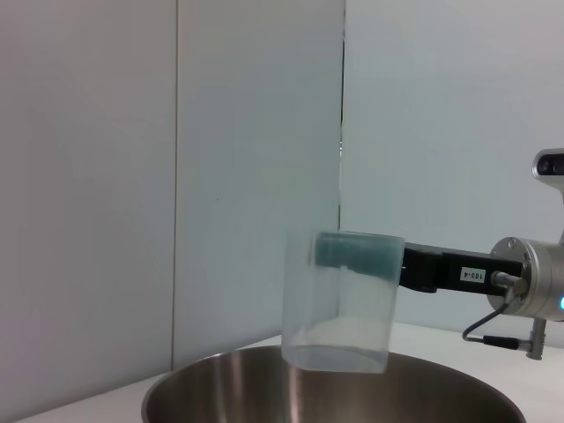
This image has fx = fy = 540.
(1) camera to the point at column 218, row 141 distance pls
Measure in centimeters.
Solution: The point at column 218, row 141 sits about 70.1 cm away.
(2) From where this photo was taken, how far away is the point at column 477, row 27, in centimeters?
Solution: It's roughly 83.4 cm from the lens.
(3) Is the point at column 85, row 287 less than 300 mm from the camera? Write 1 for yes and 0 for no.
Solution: 0
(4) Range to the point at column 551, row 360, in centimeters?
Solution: It's about 71.5 cm away.
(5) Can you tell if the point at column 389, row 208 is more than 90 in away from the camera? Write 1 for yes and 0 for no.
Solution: 0
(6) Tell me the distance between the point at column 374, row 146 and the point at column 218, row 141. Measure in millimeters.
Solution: About 338 mm, straight-line.
